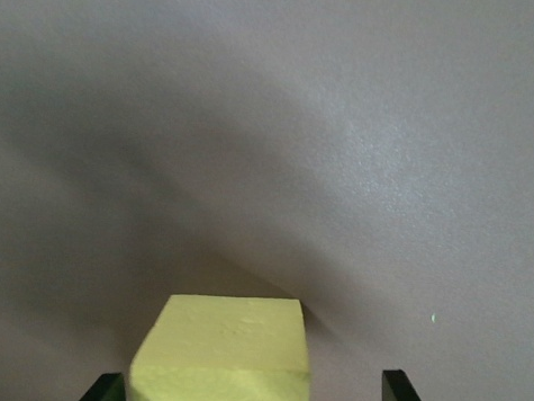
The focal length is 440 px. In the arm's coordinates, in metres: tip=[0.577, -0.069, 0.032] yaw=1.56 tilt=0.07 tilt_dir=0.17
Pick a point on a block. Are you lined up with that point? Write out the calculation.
Block: at (223, 391)
Spot straight below the gripper: (255, 376)
Error right in the image ≈ -0.009 m
Error up in the image ≈ 0.011 m (as if seen from straight overhead; perspective puts the point's pixel below the landing spot)
Image right, in the arm's axes = (cos(yaw), sin(yaw)) = (cos(1.56), sin(1.56)) = (0.011, 1.000)
Image up, in the arm's axes = (-sin(yaw), cos(yaw)) = (-1.000, 0.011)
Move = error right * image right + error up * image up = -0.009 * (0.011, 1.000) + 0.011 * (-1.000, 0.011) = (-0.011, -0.009) m
New position = tip + move = (0.577, -0.069) + (-0.011, -0.009) = (0.566, -0.078) m
Length of the move = sqrt((-0.011)^2 + (-0.009)^2) = 0.014 m
Lined up (within 0.02 m)? 0.014 < 0.02, so yes
